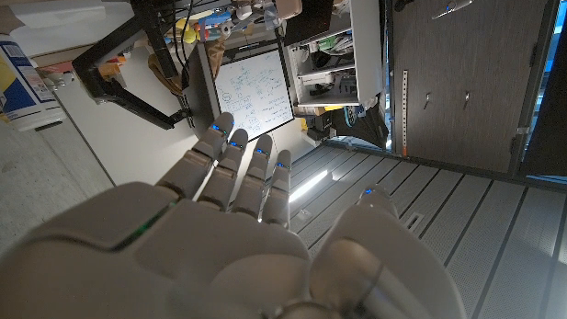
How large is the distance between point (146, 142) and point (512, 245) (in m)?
3.12

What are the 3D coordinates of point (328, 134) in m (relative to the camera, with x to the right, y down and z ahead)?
(0.632, -0.320, 2.870)

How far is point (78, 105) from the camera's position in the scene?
5.699ft

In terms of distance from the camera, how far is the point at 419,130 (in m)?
2.21

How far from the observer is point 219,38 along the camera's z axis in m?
1.16

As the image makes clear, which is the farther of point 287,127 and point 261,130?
point 287,127

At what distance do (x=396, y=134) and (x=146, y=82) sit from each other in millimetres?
2702

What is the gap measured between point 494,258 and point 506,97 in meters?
1.14

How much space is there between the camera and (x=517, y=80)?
154.1 cm

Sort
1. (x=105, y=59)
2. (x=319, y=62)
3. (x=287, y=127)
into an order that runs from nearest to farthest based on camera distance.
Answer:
(x=105, y=59) < (x=319, y=62) < (x=287, y=127)

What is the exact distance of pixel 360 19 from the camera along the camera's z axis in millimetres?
1878

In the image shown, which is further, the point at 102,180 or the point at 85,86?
the point at 102,180

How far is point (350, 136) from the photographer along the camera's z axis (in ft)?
8.99

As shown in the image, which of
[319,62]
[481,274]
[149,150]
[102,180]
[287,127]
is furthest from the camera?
[287,127]

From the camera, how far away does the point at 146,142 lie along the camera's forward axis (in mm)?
2087

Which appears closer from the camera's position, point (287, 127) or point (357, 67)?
point (357, 67)

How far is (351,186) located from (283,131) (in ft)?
3.73

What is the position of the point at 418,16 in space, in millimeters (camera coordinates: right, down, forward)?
(1211, -1186, 1857)

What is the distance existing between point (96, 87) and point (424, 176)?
8.500 feet

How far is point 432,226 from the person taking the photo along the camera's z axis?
1650 mm

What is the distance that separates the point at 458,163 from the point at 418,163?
14.35 inches

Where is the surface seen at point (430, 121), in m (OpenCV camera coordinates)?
(1.504, -0.355, 2.099)

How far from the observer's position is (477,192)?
5.966 ft
